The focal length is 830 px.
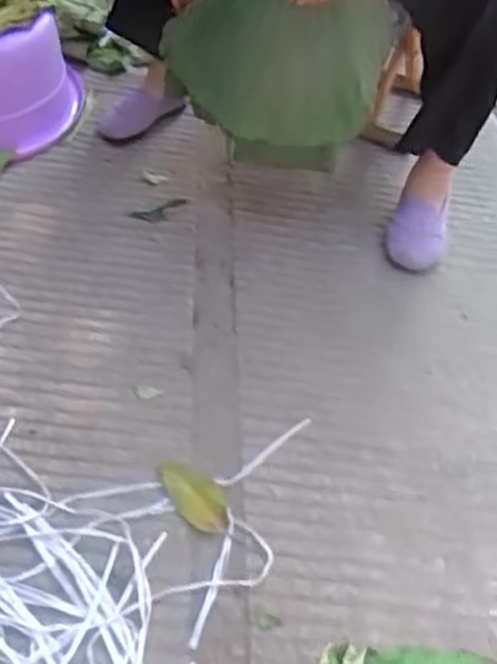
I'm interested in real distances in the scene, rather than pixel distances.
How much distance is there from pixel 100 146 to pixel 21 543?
728mm

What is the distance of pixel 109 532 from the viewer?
93.6 centimetres

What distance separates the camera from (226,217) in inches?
53.37

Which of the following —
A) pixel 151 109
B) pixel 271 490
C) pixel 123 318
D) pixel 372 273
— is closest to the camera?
pixel 271 490

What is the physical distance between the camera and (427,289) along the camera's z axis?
1.313m

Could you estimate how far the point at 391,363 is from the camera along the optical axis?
1196mm

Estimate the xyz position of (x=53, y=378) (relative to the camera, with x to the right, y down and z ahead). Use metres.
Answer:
(-0.257, 0.060, 1.089)

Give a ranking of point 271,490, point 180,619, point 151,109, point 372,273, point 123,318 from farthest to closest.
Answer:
point 151,109
point 372,273
point 123,318
point 271,490
point 180,619

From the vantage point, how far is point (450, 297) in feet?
4.301

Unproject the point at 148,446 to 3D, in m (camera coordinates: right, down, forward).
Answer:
(-0.125, 0.138, 1.037)

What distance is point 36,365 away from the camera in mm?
1097

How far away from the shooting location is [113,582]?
904mm

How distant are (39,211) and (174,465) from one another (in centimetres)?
49.2

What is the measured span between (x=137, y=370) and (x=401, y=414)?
1.149 ft

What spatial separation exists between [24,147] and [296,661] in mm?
874

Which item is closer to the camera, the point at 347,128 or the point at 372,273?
the point at 347,128

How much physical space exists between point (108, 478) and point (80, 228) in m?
0.440

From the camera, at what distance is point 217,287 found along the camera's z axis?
4.137 ft

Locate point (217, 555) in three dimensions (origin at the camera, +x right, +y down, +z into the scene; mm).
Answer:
(-37, 242, 962)

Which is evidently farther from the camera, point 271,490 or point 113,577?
point 271,490

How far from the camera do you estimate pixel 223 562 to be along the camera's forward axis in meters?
0.959

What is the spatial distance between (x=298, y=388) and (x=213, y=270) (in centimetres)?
23.5

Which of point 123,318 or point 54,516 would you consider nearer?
point 54,516
